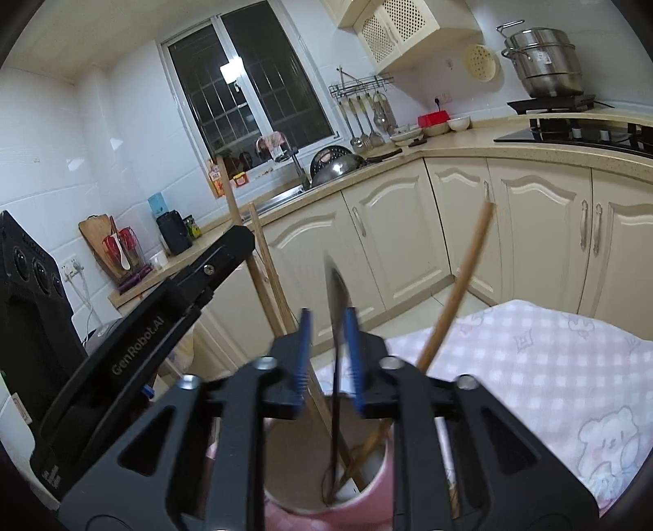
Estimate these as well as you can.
Input: From the camera, how far is point column 439, row 184? (Unit: meters)
Output: approximately 1.030 meters
Input: which one closer to camera, point column 267, row 73 or point column 492, row 74?
Output: point column 492, row 74
Input: Distance of point column 401, row 208 from the lens? (Unit: meters)
Output: approximately 1.107 meters
Input: Which of point column 421, row 165 or point column 276, row 83 is the shorter distance from the camera?
Output: point column 421, row 165
Input: Find the distance between point column 460, row 80 and the camera. (Unit: meters)
Output: approximately 1.085 meters
